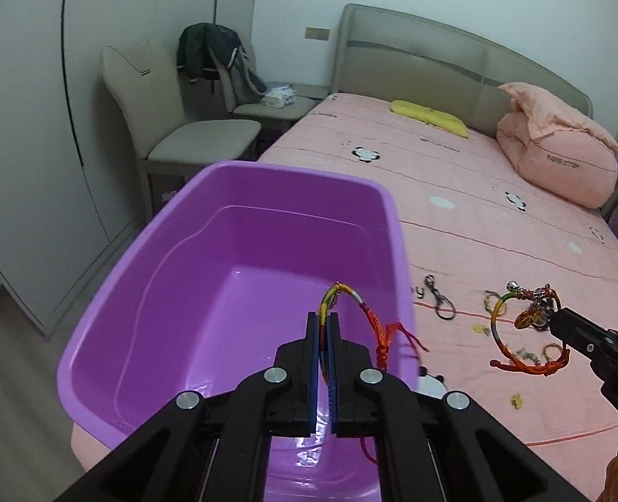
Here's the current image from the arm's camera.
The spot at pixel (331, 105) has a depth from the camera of 1.307 m.
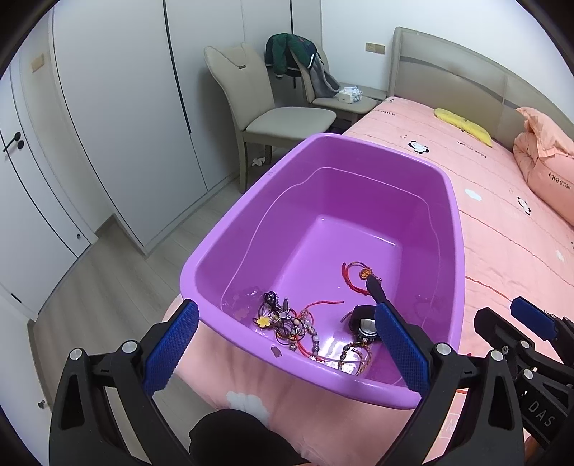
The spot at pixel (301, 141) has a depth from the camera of 0.847 m.
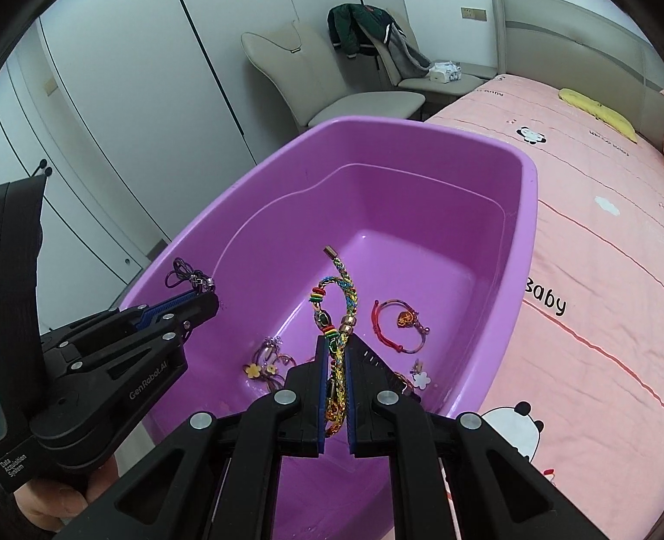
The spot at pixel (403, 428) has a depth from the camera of 0.062 m.
